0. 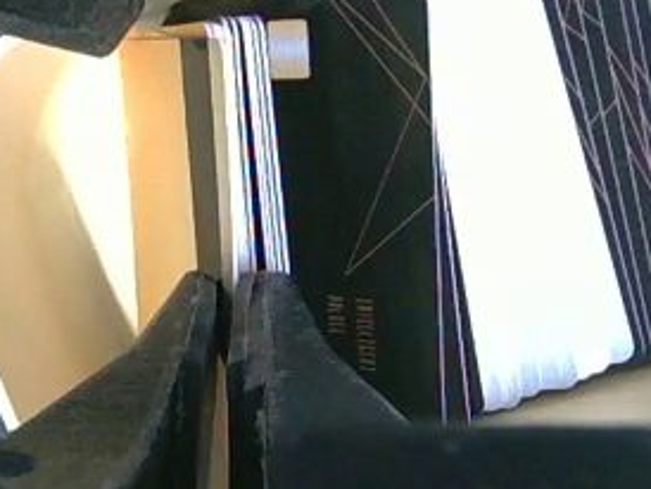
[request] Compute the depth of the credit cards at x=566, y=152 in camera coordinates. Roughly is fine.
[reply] 168 mm
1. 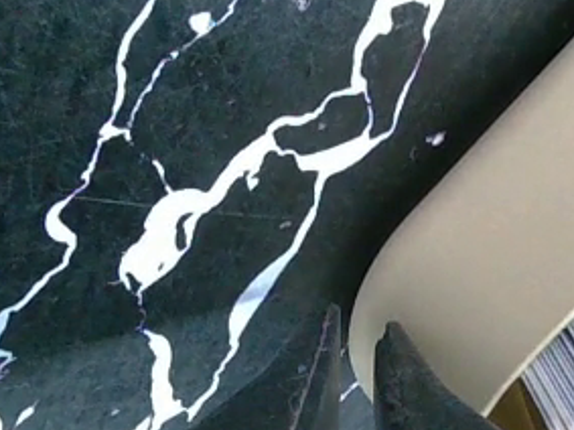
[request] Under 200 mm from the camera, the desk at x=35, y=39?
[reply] Yes
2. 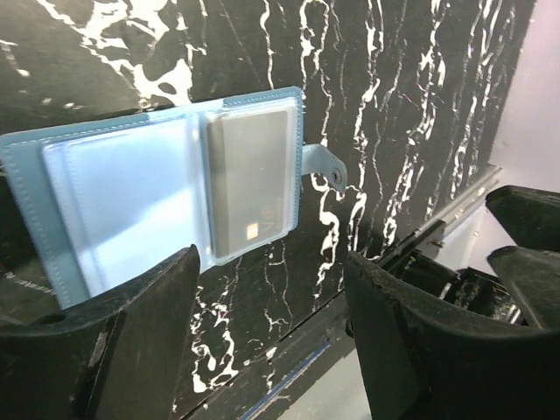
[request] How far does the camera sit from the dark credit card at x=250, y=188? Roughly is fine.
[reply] 206 mm
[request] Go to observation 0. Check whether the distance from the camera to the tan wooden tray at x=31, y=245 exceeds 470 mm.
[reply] No
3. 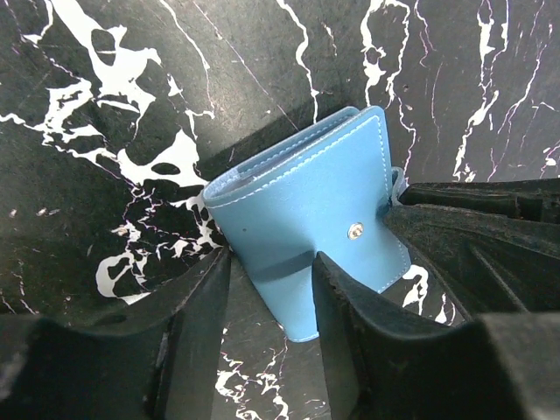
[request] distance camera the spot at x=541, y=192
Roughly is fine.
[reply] 124 mm
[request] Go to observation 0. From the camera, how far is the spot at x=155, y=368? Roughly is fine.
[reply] 100 mm
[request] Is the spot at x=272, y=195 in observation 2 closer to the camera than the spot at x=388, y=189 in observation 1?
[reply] No
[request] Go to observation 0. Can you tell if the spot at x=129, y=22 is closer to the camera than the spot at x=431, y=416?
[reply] Yes
